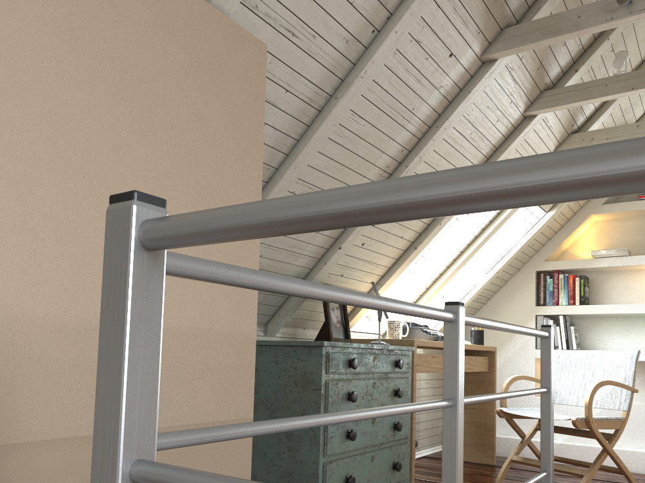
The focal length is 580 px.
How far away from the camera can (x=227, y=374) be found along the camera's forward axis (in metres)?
1.38

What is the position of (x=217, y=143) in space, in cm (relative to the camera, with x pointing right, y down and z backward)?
(-25, -24, -143)

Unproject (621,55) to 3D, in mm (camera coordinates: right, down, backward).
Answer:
(1307, -803, -2642)

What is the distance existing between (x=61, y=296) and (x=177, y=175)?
1.29 ft

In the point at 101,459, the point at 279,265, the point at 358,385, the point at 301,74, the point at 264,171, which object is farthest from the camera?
the point at 279,265

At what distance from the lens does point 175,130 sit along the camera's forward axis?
1323 millimetres

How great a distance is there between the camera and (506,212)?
11.3 ft

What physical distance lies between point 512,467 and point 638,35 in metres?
2.61

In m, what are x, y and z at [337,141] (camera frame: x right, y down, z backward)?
(0.06, -0.36, -2.17)

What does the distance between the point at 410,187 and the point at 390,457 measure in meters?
2.44

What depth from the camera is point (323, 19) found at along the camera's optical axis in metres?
1.77

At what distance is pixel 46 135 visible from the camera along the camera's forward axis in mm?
1064

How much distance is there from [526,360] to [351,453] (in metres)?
2.42

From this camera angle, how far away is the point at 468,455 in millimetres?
3856

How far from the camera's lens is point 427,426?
4192 mm

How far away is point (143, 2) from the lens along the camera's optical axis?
129 centimetres

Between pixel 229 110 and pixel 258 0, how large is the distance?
34cm

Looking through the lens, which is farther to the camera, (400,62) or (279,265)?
(279,265)

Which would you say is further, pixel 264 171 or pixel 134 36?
pixel 264 171

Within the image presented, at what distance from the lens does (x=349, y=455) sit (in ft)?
7.39

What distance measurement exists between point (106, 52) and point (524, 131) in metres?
2.18

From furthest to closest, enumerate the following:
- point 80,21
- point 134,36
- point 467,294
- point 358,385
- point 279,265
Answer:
point 467,294, point 279,265, point 358,385, point 134,36, point 80,21

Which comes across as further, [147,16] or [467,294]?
[467,294]
